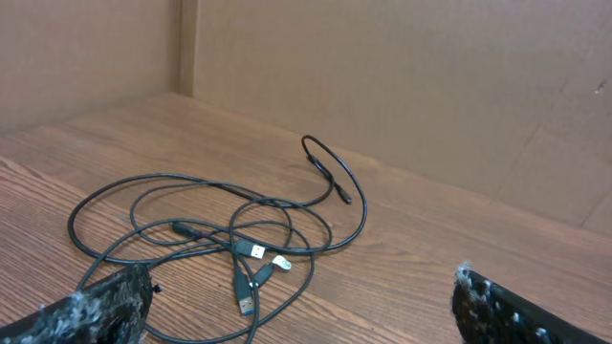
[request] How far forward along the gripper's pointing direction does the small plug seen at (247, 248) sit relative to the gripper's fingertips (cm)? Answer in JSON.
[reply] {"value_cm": 19.1}
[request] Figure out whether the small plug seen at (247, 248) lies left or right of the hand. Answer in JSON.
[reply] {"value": "left"}
